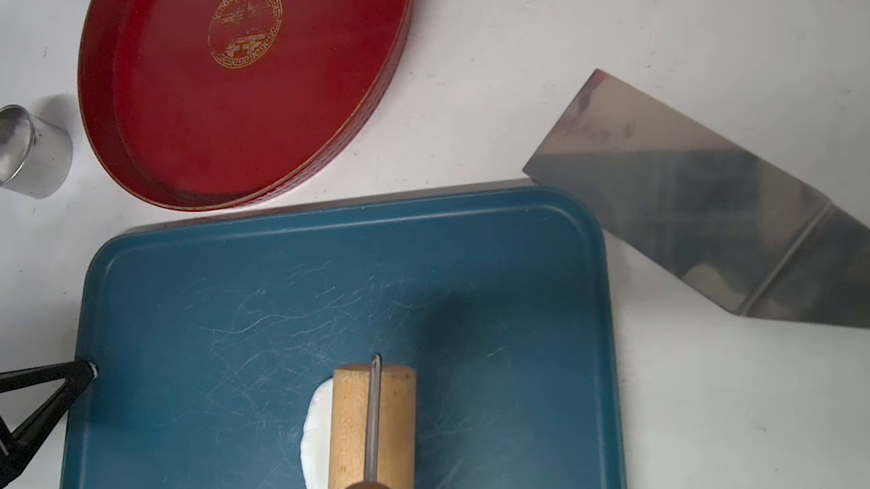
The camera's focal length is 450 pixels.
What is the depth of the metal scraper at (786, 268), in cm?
21.2
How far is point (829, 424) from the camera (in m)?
0.21
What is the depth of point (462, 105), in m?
0.29
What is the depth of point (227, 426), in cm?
30.1
